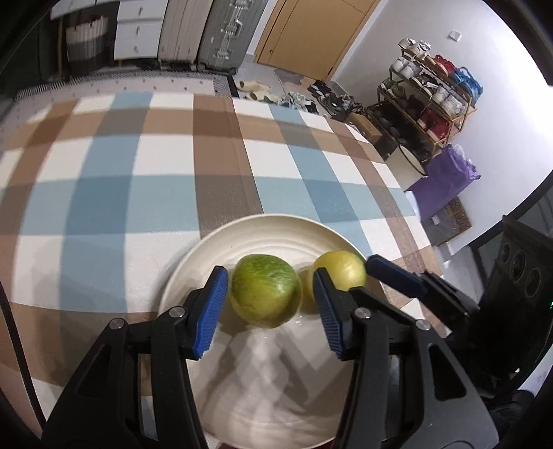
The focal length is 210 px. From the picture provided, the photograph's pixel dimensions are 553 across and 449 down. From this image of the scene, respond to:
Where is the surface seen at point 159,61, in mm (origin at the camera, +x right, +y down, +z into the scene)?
(-792, -1104, 1062)

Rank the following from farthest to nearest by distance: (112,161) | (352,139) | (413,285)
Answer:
(352,139) → (112,161) → (413,285)

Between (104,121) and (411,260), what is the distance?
472mm

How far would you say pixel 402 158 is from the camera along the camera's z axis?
1004 mm

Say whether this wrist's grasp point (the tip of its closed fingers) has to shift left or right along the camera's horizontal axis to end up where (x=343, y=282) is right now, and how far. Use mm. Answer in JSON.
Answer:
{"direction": "right", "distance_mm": 54}

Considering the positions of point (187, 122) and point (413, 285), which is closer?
point (413, 285)

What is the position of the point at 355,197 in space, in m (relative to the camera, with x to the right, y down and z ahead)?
(0.120, -0.027, 0.286)

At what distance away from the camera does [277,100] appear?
3.844 feet

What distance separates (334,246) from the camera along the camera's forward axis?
193mm

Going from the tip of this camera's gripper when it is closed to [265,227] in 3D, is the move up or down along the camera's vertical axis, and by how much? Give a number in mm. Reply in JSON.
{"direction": "up", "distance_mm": 25}

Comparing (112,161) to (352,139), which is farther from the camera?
(352,139)

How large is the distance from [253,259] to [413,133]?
1.648 metres

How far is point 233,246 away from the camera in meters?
0.160

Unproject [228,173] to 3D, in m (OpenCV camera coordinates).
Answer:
(-0.044, -0.045, 0.221)

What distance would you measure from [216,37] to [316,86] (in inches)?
40.48

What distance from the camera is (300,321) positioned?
0.158 metres

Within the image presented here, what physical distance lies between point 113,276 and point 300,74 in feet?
8.121

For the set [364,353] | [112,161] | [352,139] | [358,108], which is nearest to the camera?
[364,353]

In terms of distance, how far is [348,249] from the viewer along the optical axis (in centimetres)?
19.1

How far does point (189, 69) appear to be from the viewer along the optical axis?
3.901 feet

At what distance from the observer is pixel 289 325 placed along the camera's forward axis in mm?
153

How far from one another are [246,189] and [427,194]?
132.1 cm

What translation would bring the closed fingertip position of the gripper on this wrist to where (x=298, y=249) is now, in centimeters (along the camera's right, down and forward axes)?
(2.6, -0.5, 5.8)

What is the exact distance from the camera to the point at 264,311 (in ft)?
0.329

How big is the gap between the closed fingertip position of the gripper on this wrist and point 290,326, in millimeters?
60

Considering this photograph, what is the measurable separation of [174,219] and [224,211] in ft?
0.153

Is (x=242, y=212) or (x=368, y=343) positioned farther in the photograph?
(x=242, y=212)
